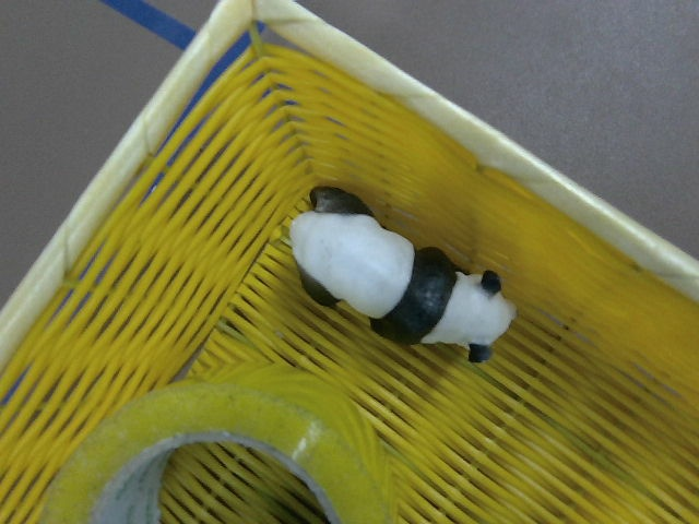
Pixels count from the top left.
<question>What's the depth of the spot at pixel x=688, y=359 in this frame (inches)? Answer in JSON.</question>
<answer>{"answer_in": 6.5}</answer>
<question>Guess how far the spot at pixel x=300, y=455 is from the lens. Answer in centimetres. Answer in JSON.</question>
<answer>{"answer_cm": 15.0}</answer>
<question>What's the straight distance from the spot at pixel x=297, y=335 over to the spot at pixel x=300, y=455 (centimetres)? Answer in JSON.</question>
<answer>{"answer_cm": 6.3}</answer>
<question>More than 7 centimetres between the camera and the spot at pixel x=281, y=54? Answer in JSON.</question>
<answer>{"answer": true}</answer>
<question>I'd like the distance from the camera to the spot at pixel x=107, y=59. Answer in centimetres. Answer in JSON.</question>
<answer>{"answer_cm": 22.5}</answer>
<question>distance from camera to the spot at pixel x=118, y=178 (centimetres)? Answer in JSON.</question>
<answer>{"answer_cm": 15.3}</answer>
